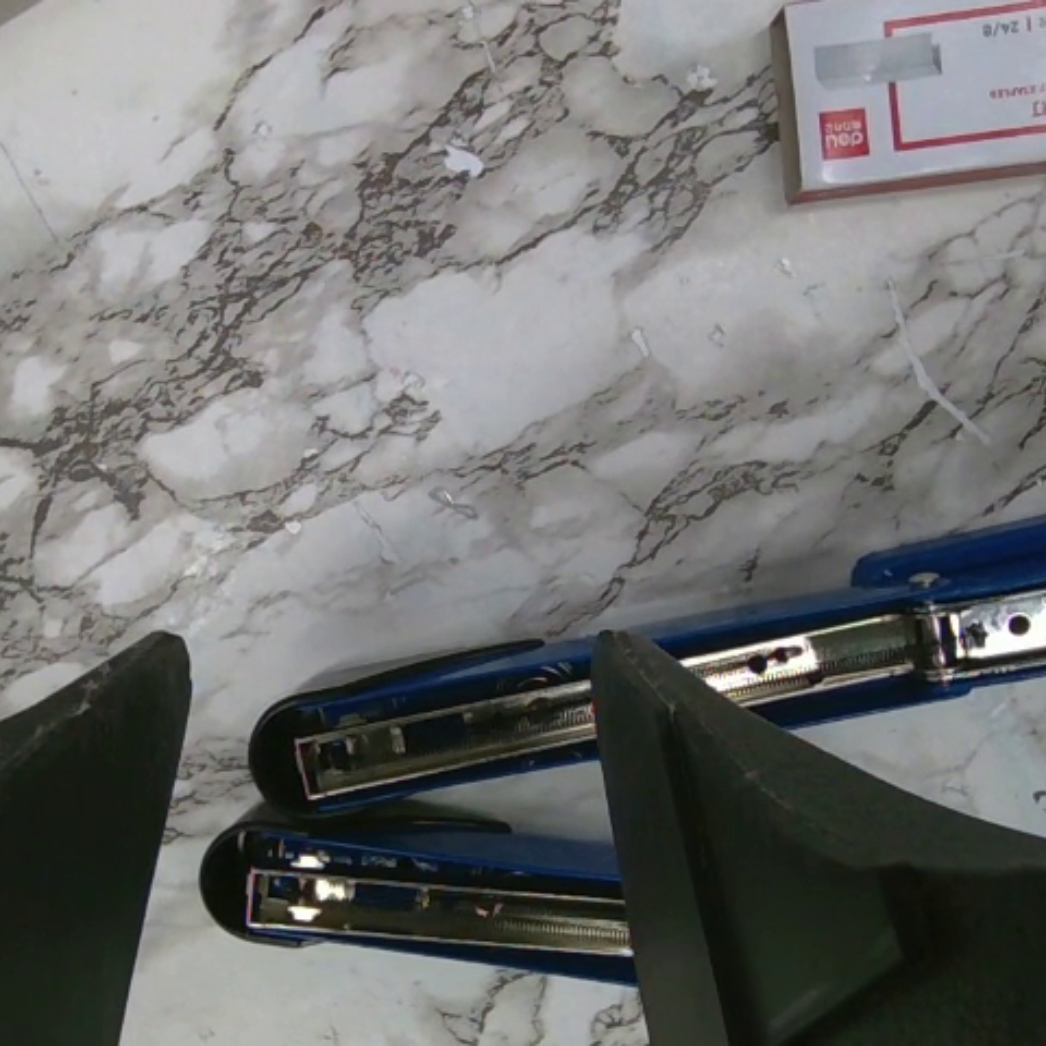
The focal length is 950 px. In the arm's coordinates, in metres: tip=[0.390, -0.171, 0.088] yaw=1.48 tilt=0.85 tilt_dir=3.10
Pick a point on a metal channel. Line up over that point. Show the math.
Metal channel: pixel (325, 905)
Spot straight below the gripper: (425, 607)
Error right in the picture: about -0.020 m
Error up in the picture: about -0.061 m
Picture right, in the arm's axes = (cos(yaw), sin(yaw)) = (cos(1.48), sin(1.48)) = (0.091, 0.996)
Picture up, in the arm's axes = (-sin(yaw), cos(yaw)) = (-0.996, 0.091)
Move = error right * picture right + error up * picture up = -0.020 * (0.091, 0.996) + (-0.061) * (-0.996, 0.091) = (0.059, -0.025) m
New position = tip + move = (0.390, -0.171) + (0.059, -0.025) = (0.449, -0.196) m
Distance to move = sqrt(0.059^2 + (-0.025)^2) = 0.064 m
Lined up already (within 0.02 m)? 0.064 >= 0.02, so no
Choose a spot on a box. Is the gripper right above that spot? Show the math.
Box: pixel (942, 92)
Spot straight below the gripper: (425, 607)
Error right in the picture: about 0.110 m
Error up in the picture: about 0.109 m
Picture right, in the arm's axes = (cos(yaw), sin(yaw)) = (cos(1.48), sin(1.48)) = (0.091, 0.996)
Picture up, in the arm's axes = (-sin(yaw), cos(yaw)) = (-0.996, 0.091)
Move = error right * picture right + error up * picture up = 0.110 * (0.091, 0.996) + 0.109 * (-0.996, 0.091) = (-0.099, 0.119) m
New position = tip + move = (0.390, -0.171) + (-0.099, 0.119) = (0.291, -0.052) m
Distance to move = sqrt((-0.099)^2 + 0.119^2) = 0.155 m
Lined up (within 0.02 m)? 0.155 >= 0.02, so no
